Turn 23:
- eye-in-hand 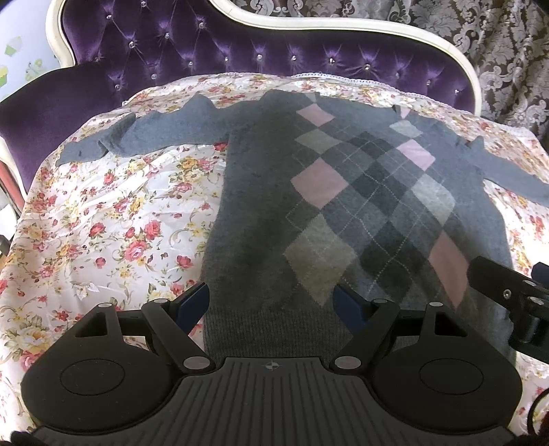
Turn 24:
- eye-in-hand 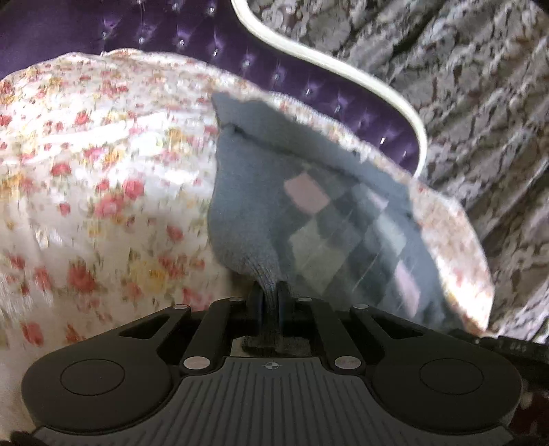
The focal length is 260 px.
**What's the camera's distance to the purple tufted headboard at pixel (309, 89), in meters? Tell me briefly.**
Around 0.612m.

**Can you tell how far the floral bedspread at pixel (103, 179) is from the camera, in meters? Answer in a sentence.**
It's 0.191m away.

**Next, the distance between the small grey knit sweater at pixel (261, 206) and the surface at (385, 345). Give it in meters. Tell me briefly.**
Roughly 0.189m in a straight line.

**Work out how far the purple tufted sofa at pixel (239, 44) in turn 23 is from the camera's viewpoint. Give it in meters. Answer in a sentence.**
It's about 0.533m away.

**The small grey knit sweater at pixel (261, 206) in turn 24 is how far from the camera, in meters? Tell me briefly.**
Around 0.240m.

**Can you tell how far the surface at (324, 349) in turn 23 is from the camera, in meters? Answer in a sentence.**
It's about 0.158m away.

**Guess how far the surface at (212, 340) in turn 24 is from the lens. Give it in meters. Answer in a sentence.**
It's about 0.070m away.

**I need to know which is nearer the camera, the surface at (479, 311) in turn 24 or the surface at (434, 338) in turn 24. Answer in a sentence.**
The surface at (434, 338) in turn 24 is closer to the camera.

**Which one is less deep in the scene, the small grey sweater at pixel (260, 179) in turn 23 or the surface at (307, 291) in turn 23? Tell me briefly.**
Closer: the surface at (307, 291) in turn 23

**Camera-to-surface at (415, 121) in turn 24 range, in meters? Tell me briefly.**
0.673m or so.

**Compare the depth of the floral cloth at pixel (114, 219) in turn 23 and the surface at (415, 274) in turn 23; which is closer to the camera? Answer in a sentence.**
The surface at (415, 274) in turn 23 is nearer the lens.

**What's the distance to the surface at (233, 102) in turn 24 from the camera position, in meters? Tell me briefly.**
Close to 0.384m.

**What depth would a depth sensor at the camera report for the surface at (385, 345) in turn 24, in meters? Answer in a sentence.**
It's roughly 0.065m from the lens.

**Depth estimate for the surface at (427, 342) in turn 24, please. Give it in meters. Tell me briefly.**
Roughly 0.063m.

